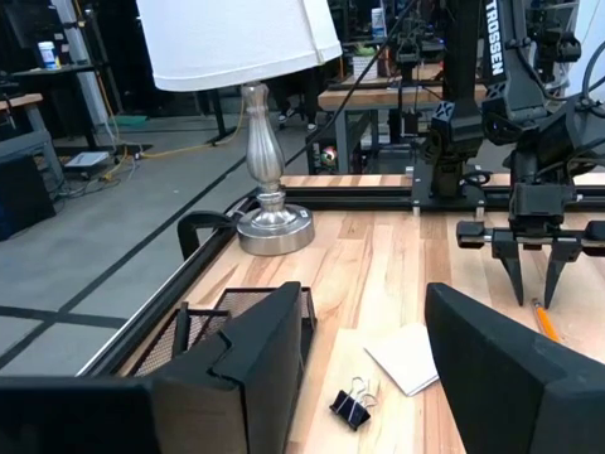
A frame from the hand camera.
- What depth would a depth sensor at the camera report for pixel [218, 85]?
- I'd say 48.8 centimeters.
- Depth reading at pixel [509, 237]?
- Its depth is about 47.5 centimeters.
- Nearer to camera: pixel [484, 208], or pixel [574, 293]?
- That's pixel [574, 293].
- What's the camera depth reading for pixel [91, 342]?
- Close to 192.3 centimeters.
